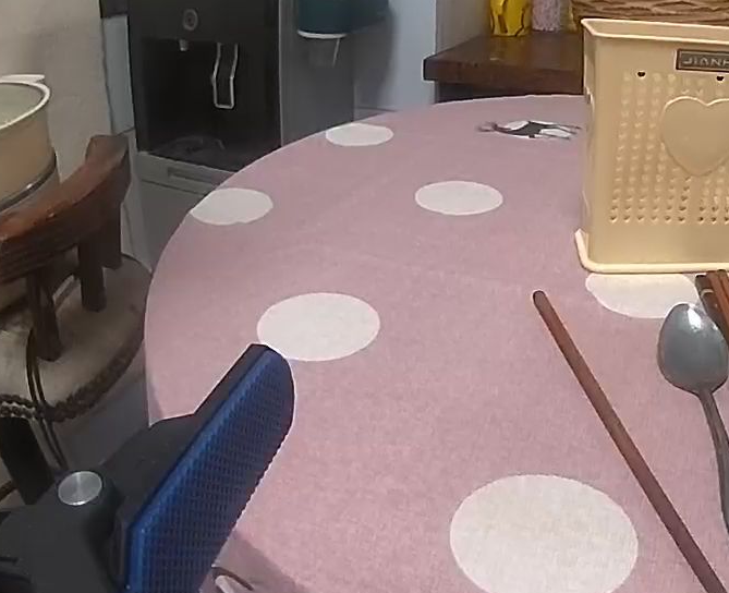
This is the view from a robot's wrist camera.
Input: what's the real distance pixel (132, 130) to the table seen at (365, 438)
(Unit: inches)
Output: Roughly 39.7 in.
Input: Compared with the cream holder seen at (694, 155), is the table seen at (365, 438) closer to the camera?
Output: Yes.
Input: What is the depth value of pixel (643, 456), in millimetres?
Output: Roughly 268 mm.
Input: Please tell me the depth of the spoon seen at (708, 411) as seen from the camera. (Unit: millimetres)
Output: Roughly 282 mm.
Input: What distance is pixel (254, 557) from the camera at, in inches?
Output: Roughly 9.7 in.
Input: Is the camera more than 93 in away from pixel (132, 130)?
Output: No.
